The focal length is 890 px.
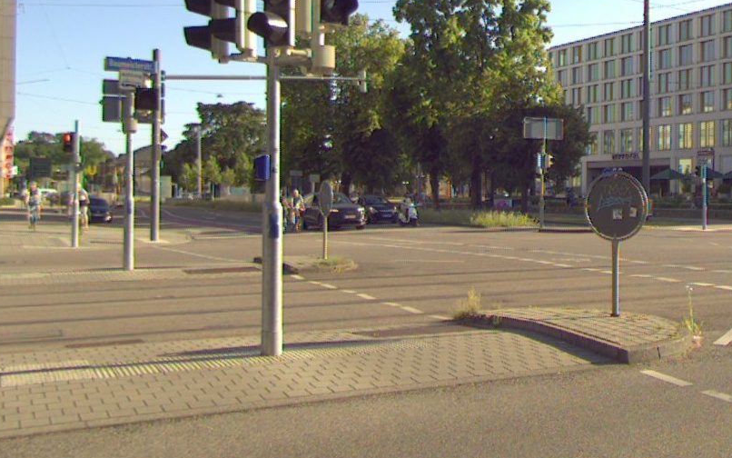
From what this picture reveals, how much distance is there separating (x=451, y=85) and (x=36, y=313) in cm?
4999

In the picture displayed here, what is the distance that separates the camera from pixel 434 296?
11.4 metres

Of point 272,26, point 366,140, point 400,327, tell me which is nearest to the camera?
point 272,26

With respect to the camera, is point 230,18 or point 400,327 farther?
point 400,327

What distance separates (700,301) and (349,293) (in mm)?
4517

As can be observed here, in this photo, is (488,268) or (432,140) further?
(432,140)

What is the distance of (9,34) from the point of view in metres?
37.2

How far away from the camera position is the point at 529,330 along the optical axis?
315 inches

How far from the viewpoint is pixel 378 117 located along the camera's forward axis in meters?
80.1

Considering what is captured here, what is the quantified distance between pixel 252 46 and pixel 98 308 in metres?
4.58

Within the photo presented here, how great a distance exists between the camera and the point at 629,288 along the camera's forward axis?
11.8m

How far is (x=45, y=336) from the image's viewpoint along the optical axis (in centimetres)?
880

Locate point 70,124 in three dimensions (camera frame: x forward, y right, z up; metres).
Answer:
(27.16, -8.31, 2.95)

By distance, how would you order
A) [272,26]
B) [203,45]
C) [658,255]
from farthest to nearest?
[658,255] → [203,45] → [272,26]

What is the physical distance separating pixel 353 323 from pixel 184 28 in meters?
3.12

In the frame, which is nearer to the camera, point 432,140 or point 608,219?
point 608,219

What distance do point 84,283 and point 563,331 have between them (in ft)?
25.2

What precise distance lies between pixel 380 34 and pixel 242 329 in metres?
72.7

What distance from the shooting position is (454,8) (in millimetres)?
60178

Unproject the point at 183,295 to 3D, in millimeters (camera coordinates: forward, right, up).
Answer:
(11641, -2217, -779)

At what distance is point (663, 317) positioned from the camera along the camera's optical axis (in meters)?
7.94

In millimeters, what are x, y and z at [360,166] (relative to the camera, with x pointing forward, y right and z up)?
(80460, -319, 5387)

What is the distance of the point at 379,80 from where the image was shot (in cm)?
6443
